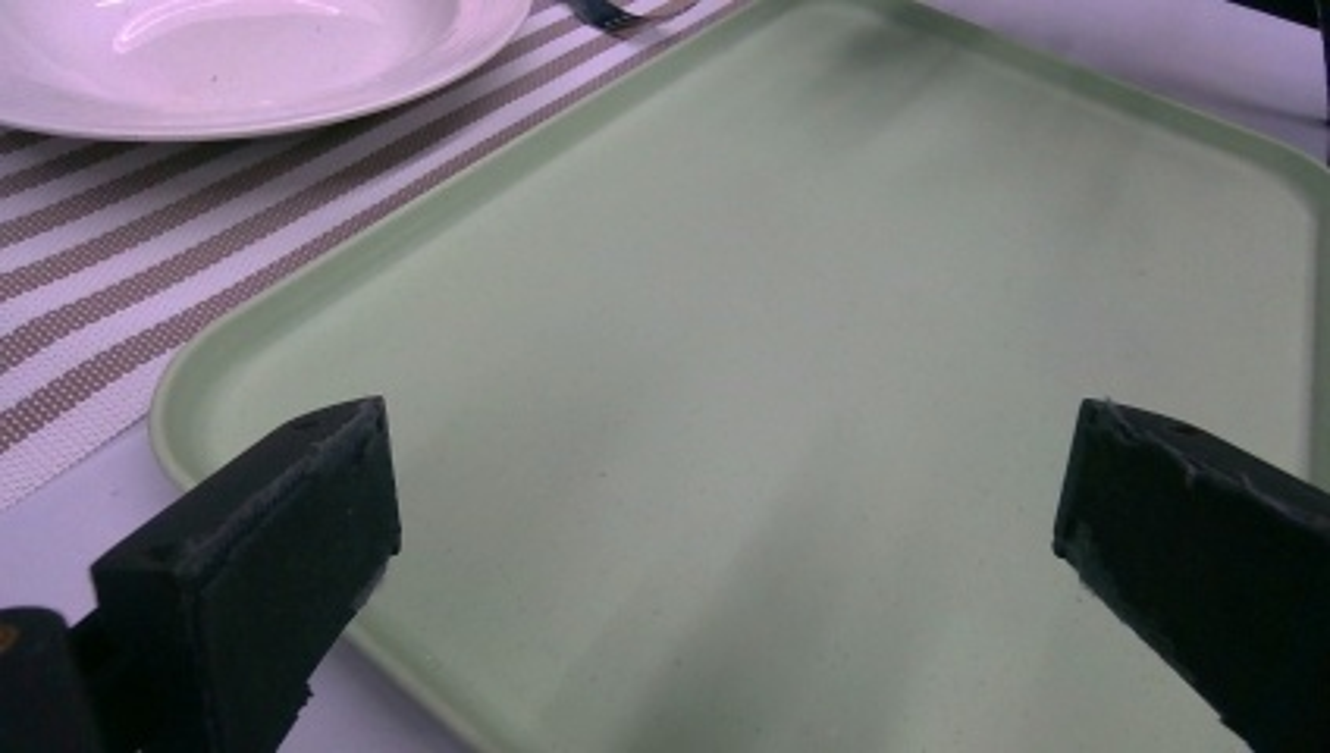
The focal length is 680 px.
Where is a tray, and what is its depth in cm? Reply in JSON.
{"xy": [735, 334], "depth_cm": 20.8}
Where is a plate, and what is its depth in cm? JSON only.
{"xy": [123, 70], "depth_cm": 24.6}
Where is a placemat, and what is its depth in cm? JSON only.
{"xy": [155, 230], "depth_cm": 20.8}
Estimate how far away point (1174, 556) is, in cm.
7.3
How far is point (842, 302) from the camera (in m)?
0.223
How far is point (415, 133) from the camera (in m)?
0.255
